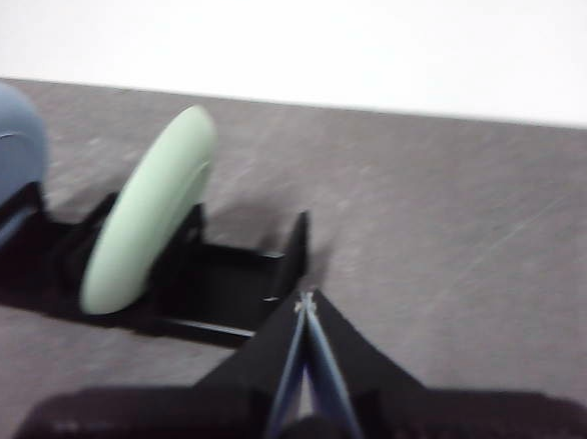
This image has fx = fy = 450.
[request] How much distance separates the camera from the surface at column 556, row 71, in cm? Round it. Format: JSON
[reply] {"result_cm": 70}
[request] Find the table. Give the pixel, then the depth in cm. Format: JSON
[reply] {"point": [459, 205], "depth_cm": 57}
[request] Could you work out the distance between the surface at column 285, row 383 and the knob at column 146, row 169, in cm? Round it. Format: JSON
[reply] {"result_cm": null}
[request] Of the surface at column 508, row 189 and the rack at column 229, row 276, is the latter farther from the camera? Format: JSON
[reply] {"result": false}
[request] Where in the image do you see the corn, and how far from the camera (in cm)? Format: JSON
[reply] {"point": null, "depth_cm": null}
